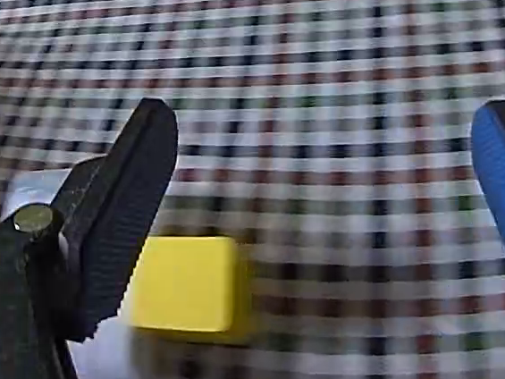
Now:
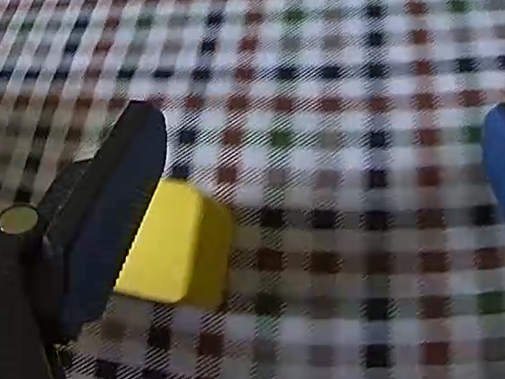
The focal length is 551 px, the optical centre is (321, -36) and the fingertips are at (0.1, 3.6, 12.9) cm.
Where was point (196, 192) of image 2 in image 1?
[226, 250]
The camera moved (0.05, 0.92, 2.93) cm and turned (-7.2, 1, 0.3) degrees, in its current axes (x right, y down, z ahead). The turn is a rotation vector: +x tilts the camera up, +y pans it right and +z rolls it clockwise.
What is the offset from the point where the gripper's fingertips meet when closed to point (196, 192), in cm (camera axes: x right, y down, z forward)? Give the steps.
In image 1: (226, 250)
Lens distortion: noticeable, but triangulation still works here
Corrected for the turn = (226, 250) rotated by (7.2, -1, -0.3) degrees = (223, 168)
Disparity in x = 223 - 196 = 27 px
Pixels from centre = 223 - 321 = -98 px
Depth = (focal length * move right - pixels from centre * move ahead) / disparity = (551 * 0.05 - (-98) * 2.93) / 27 = (27.55 - (-287.14)) / 27 = 314.69 / 27 = 11.7 cm
Right of the camera ~ -2.9 cm
Down from the camera ~ 5.3 cm
Offset = (right, down, depth) - fingertips = (-2.9, 5.3, 11.7) - (0.1, 3.6, 12.9) = (-3.0, 1.7, -1.2) cm
Is that point where the fingertips would close? maybe
